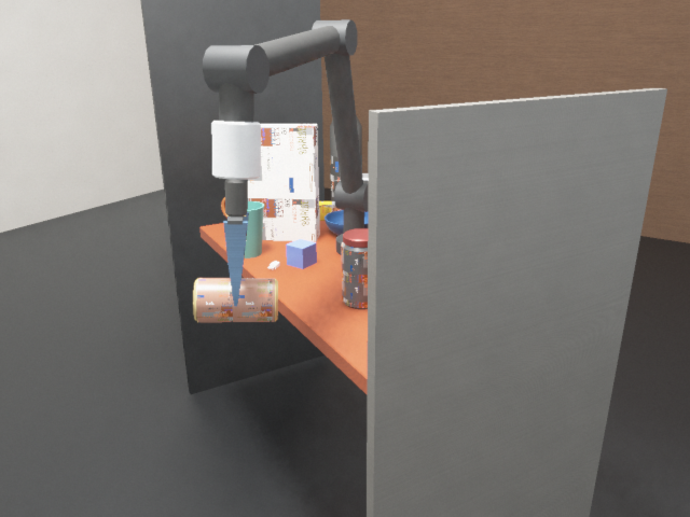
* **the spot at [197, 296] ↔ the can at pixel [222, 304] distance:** 4 centimetres
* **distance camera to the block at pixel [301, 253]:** 122 centimetres
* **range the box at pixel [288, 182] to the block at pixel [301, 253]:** 21 centimetres
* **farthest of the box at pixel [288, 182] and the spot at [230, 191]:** the box at pixel [288, 182]
